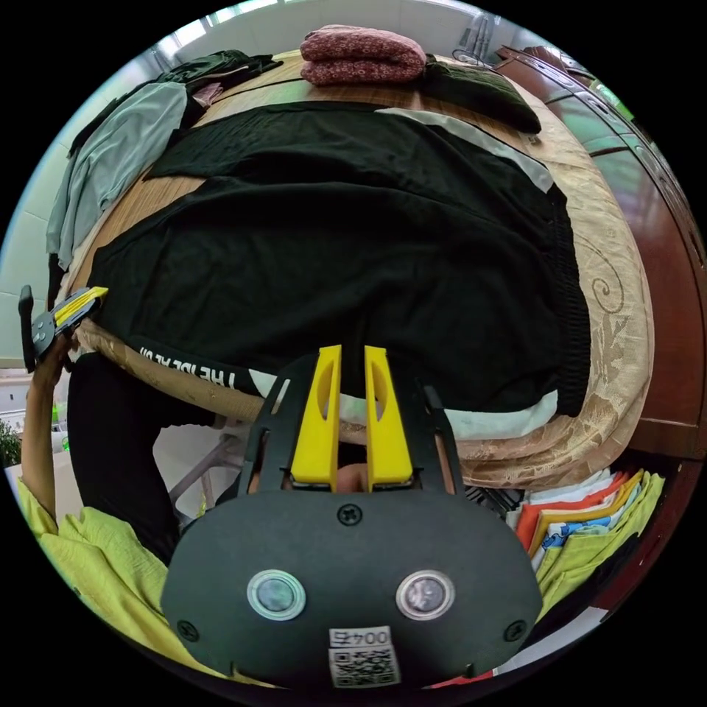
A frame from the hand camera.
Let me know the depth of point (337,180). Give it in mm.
211 mm

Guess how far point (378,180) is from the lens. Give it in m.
0.205 m

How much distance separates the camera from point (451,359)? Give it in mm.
210 mm

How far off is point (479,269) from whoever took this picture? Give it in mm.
206 mm

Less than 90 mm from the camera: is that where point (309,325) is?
Nope

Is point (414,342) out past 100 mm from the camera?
Yep

